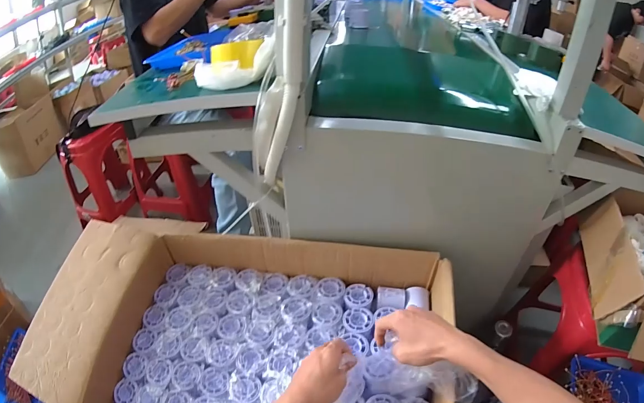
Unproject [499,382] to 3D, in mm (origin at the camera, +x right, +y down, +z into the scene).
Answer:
(213, 217, 332)

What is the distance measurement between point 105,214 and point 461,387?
1.359m

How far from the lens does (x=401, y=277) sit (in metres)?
0.647

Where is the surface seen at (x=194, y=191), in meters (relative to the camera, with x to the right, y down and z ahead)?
(-0.484, -0.052, 1.235)

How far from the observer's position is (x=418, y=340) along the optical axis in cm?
39.0

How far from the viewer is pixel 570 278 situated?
23.07 inches

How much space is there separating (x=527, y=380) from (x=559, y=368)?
0.340 meters

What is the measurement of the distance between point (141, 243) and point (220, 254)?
171mm

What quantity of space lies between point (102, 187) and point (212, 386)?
1.047m

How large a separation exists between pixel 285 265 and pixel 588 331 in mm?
636

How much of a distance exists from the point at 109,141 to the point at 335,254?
3.752ft

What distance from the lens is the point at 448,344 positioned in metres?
0.371

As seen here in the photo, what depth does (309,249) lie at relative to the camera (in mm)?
641

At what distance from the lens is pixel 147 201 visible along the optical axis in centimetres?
129.5

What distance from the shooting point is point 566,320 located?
546 mm

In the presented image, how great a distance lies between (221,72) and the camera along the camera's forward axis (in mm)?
472

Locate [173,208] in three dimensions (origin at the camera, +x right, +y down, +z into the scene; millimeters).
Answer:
(-584, 7, 1255)

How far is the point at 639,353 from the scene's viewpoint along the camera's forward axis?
0.299 m
